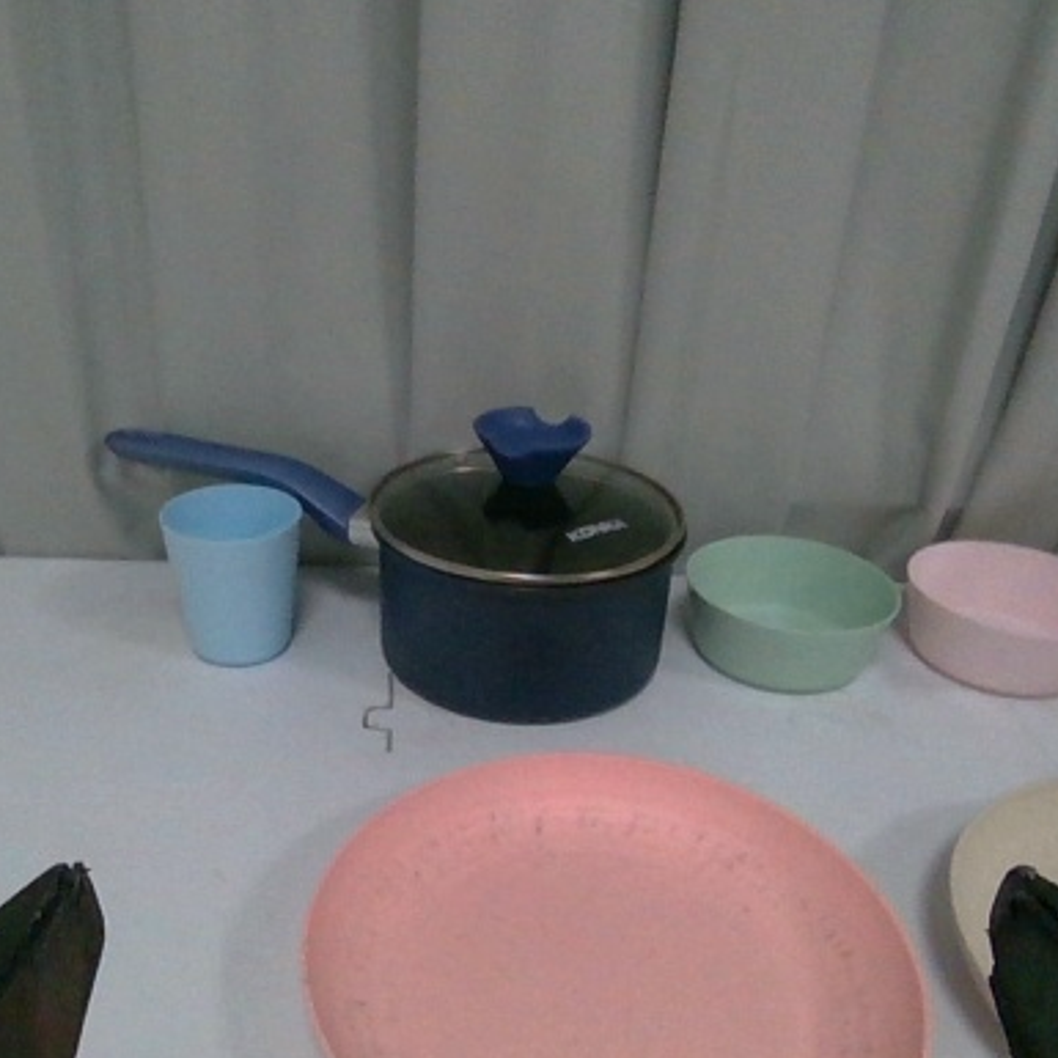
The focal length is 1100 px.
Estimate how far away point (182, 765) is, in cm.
54.9
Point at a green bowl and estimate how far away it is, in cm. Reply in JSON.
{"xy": [781, 586], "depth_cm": 67.3}
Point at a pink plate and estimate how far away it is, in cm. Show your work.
Position in the image: (608, 993)
Endpoints: (311, 997), (924, 997)
Size in the image = 924 - 311 = 613 px
Physical size: about 21.9 cm
Depth = focal length * physical size / size in the image = 1100 * 21.9 / 613 = 39.3 cm
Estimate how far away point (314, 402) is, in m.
0.64
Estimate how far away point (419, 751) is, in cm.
56.2
